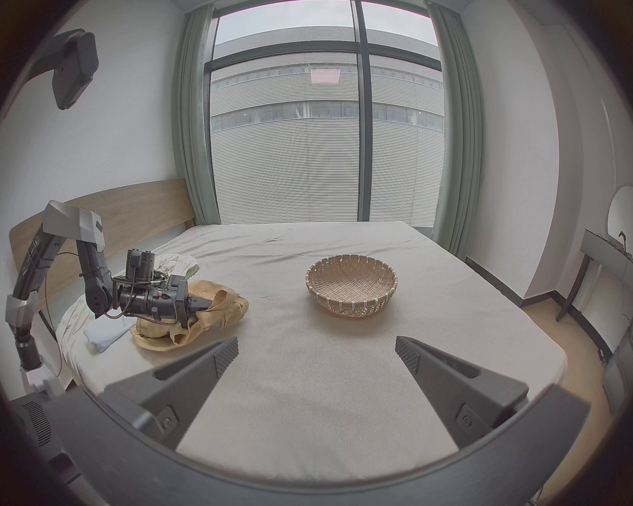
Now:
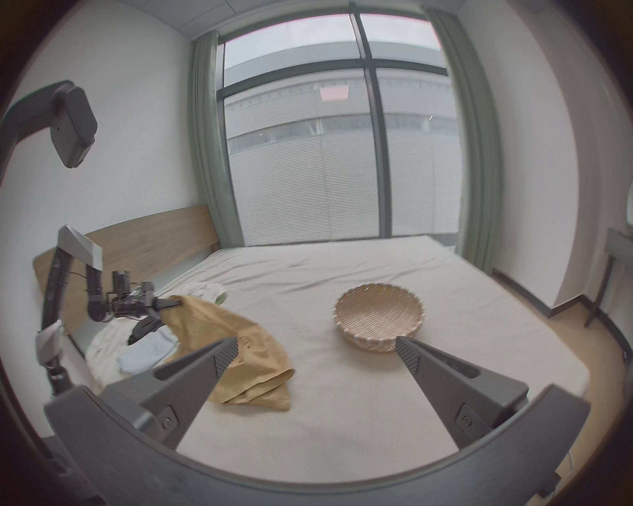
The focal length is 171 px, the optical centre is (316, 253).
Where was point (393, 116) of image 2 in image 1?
[382, 106]
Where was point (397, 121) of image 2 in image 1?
[385, 112]
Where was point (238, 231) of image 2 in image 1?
[215, 209]
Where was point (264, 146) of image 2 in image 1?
[249, 123]
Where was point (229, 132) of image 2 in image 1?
[213, 109]
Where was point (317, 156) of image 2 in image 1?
[301, 138]
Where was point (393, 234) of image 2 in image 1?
[370, 220]
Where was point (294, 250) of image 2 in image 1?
[271, 229]
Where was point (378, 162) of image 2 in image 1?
[361, 148]
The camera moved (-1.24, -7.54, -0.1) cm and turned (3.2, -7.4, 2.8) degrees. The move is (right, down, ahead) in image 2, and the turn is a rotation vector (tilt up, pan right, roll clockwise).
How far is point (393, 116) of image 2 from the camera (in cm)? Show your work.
In image 1: (382, 106)
Lens distortion: too large to triangulate
Depth ≈ 106.3 cm
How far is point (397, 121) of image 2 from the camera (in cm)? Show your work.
In image 1: (385, 112)
Lens distortion: too large to triangulate
Depth ≈ 107.0 cm
